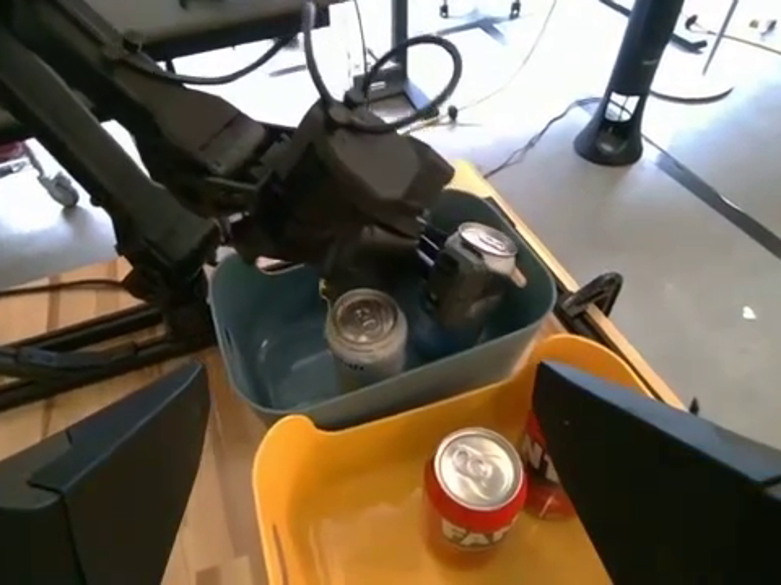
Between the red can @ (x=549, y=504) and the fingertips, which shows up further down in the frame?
In the frame, the red can @ (x=549, y=504) appears further down.
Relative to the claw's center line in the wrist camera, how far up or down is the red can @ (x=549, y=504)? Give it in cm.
Should be 23 cm down.
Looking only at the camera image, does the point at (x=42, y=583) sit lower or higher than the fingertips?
The point at (x=42, y=583) is lower in the camera image.
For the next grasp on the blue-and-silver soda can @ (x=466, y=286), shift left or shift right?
Right.
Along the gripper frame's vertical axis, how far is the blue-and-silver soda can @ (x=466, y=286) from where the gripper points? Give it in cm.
Move 7 cm down.
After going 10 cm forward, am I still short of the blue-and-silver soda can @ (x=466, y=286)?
yes
